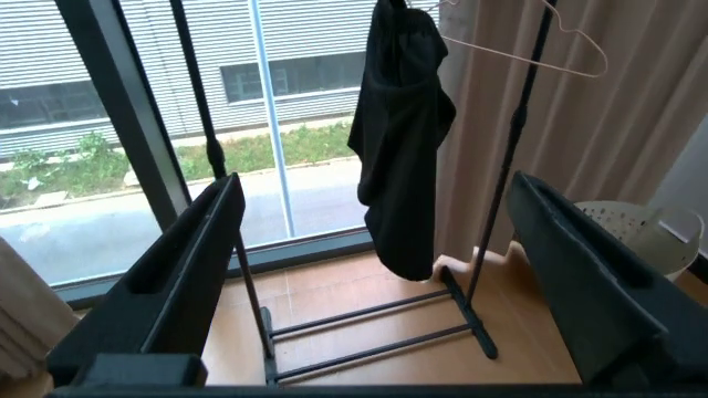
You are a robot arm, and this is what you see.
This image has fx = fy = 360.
[request] From the camera's viewpoint, is point (404, 127) closer in than point (518, 255)?
[reply] yes
[request] What is the distance between the camera and point (393, 98)? (in centimetres) Number only.
[reply] 68.8
[request] What's the range from the camera to point (423, 54)? (in centimetres) Number only.
[reply] 64.5
[request] What's the distance to point (418, 133) from the camera position? (in centimetres) Number only.
[reply] 70.4
[request] Tell me the distance from the viewpoint to point (409, 152). (in centimetres) Number only.
[reply] 72.8
[request] What's the camera's distance to point (383, 169)? (in centimetres) Number only.
[reply] 80.8
[request] Please estimate how far point (393, 98) lies from point (518, 255). (in centimetres) Number only.
[reply] 121.0
